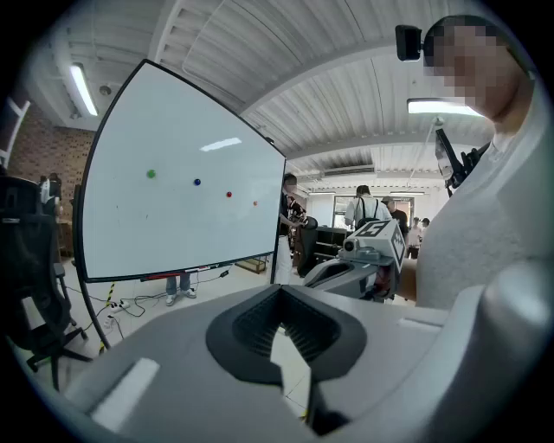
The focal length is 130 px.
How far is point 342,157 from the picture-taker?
314.8 cm

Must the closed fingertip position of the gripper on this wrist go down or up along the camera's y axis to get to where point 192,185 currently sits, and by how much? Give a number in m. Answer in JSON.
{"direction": "up", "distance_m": 0.215}

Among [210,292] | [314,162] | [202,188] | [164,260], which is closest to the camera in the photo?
[164,260]

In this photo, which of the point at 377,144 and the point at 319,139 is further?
the point at 319,139

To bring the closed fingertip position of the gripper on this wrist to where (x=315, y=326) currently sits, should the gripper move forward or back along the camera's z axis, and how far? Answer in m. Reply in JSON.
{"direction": "back", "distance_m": 0.047}

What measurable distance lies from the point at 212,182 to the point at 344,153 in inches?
137.35

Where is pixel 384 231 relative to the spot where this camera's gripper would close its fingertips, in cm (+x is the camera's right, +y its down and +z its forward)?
(15.8, -3.7, 6.1)

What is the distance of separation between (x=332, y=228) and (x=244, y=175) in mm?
2222

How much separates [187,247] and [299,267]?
138.8 centimetres

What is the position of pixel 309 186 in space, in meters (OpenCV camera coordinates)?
(1.236, -1.380, 5.059)

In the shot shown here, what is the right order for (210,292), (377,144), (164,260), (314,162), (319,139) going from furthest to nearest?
1. (314,162)
2. (319,139)
3. (377,144)
4. (210,292)
5. (164,260)

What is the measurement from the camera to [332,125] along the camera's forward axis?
2029 mm

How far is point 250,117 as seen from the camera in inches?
81.00

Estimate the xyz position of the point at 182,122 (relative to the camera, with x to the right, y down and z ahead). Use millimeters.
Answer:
(-430, -441, 421)

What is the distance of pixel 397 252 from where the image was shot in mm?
155

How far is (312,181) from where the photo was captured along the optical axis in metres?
4.41

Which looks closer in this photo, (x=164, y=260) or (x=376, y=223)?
(x=376, y=223)

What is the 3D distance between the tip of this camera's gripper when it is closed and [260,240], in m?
0.89

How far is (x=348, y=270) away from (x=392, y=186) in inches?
241.11

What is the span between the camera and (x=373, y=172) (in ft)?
9.75

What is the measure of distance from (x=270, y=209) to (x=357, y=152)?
315.3 cm

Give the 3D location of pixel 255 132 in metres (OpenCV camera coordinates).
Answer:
(-0.161, -0.625, 0.816)

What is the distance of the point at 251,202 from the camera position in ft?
2.84

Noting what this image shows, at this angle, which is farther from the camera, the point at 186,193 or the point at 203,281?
the point at 203,281

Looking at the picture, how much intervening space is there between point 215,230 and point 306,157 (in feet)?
10.21

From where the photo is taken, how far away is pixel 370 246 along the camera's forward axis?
0.597ft

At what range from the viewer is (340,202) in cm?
513.8
